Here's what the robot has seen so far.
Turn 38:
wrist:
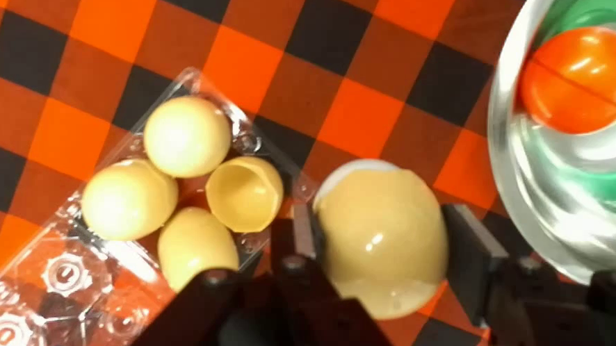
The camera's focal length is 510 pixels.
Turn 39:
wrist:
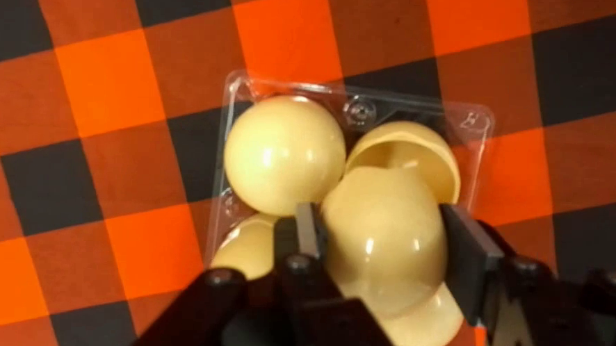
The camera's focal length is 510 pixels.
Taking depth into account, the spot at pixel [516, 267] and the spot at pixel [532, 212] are 11.8 centimetres apart.
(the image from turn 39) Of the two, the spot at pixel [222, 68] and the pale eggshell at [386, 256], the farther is the spot at pixel [222, 68].
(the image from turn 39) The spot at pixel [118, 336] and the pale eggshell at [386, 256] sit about 16.3 centimetres from each other.
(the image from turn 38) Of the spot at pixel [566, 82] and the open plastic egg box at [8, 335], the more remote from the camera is the open plastic egg box at [8, 335].
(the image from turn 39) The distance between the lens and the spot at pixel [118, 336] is 24.7 centimetres.
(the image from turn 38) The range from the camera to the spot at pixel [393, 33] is 30.8 centimetres.
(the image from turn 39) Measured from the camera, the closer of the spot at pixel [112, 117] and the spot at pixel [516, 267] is the spot at pixel [516, 267].
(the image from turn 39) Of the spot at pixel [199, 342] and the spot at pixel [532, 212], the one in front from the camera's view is the spot at pixel [199, 342].
